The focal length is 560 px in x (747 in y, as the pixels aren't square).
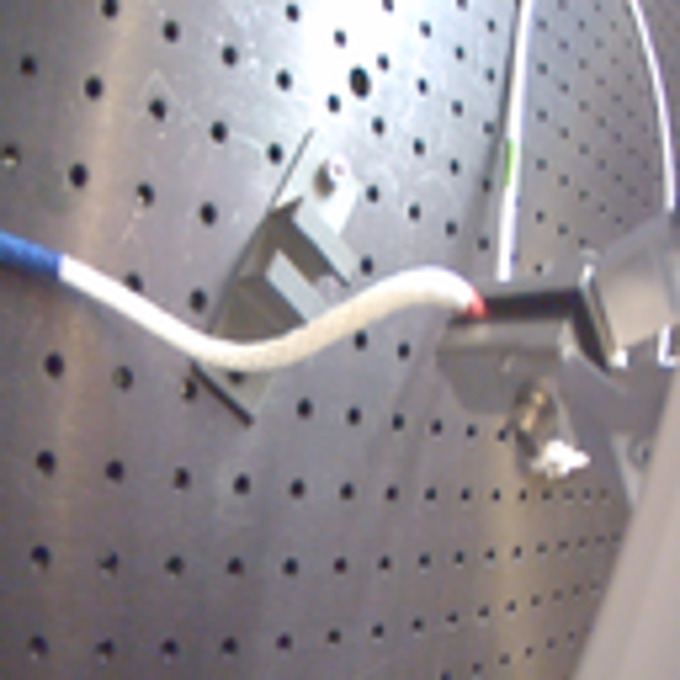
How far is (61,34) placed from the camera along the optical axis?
0.162 metres

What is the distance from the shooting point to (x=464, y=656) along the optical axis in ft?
0.902

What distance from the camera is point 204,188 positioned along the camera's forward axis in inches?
7.63

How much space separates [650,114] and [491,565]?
320mm

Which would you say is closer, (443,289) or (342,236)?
(443,289)

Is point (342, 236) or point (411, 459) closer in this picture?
point (342, 236)

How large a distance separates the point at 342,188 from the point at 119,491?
123mm

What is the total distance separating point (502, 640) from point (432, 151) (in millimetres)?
204

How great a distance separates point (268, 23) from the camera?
8.18 inches

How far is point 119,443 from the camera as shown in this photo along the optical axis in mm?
177

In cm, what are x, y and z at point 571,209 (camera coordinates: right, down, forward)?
(14.2, -6.3, 32.8)

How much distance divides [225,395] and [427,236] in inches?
4.42

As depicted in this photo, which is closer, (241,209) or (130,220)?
(130,220)

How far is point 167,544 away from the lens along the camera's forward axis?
0.186 metres

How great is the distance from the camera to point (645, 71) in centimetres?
40.6

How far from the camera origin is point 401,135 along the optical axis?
0.810 feet

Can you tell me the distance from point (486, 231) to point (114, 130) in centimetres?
18.4

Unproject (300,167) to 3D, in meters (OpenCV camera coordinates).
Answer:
(-0.017, -0.052, 0.212)

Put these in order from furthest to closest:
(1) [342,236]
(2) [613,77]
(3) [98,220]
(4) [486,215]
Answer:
(2) [613,77] > (4) [486,215] > (1) [342,236] > (3) [98,220]

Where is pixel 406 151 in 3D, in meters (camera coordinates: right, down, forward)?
(0.028, -0.066, 0.248)

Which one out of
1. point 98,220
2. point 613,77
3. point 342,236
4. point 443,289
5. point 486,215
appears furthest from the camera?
point 613,77

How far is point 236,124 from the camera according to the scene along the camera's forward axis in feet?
0.658

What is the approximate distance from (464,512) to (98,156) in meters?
0.207
